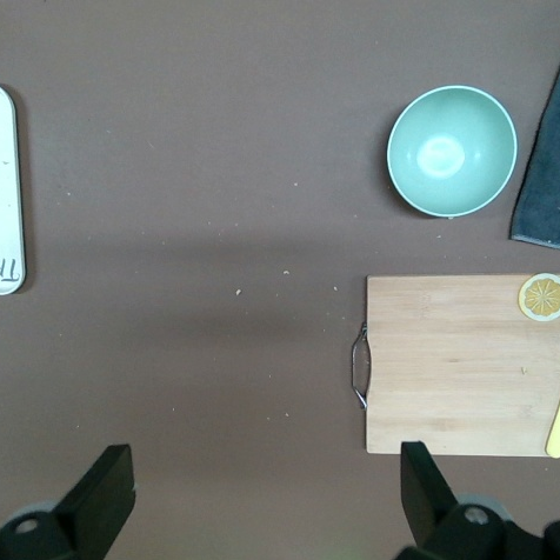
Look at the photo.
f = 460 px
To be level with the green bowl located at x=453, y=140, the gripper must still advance 14.4 inches.
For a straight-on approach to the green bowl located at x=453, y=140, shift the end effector 7.4 inches right and 7.1 inches up.
